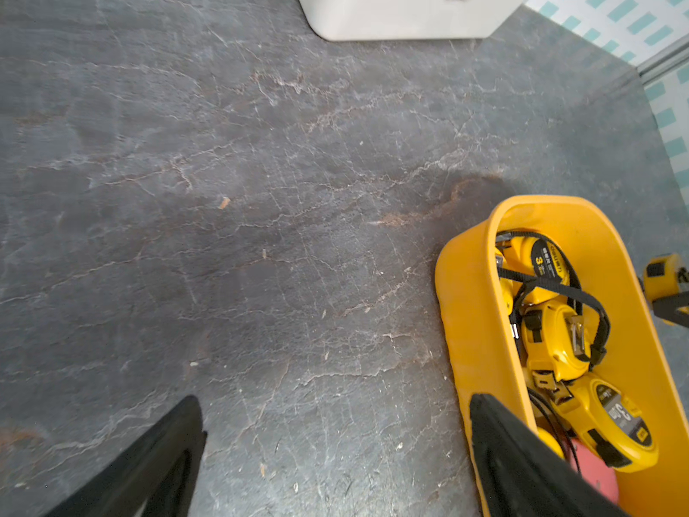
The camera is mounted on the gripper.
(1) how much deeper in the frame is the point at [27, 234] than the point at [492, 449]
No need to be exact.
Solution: 0.05 m
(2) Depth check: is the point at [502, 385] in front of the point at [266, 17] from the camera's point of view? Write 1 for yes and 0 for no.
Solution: 1
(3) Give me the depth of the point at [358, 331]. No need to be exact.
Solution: 0.20 m
